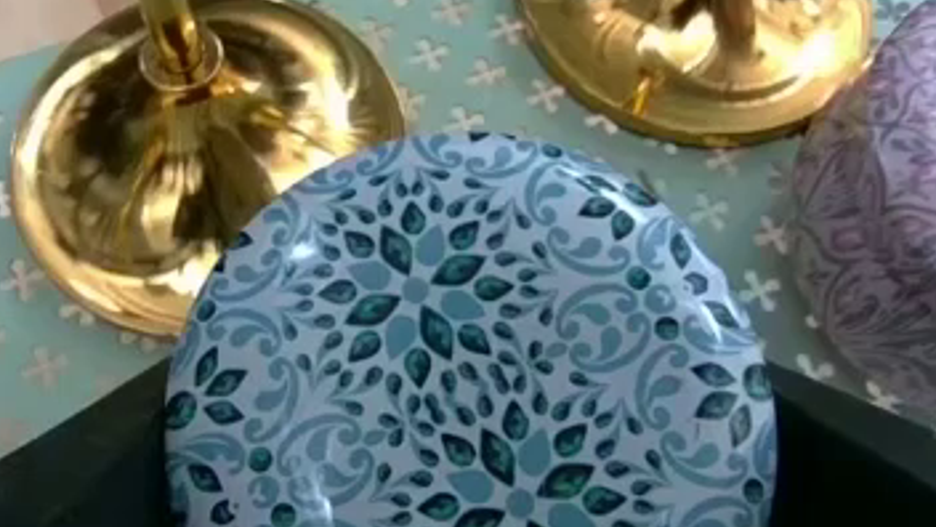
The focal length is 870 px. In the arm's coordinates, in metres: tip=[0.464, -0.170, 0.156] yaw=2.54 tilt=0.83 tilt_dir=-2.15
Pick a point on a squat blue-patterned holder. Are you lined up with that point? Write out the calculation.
Squat blue-patterned holder: pixel (474, 432)
Going straight down, the gripper lands at: (480, 404)
Error right in the image ≈ -0.002 m
Error up in the image ≈ -0.010 m
Image right, in the arm's axes = (cos(yaw), sin(yaw)) = (cos(2.54), sin(2.54)) = (-0.824, 0.566)
Image up, in the arm's axes = (-sin(yaw), cos(yaw)) = (-0.566, -0.824)
Move = error right * image right + error up * image up = -0.002 * (-0.824, 0.566) + (-0.010) * (-0.566, -0.824) = (0.007, 0.007) m
Target = tip + move = (0.464, -0.170) + (0.007, 0.007) = (0.471, -0.163) m
Distance to move = sqrt(0.007^2 + 0.007^2) = 0.010 m
Lined up (within 0.02 m)? 0.010 < 0.02, so yes
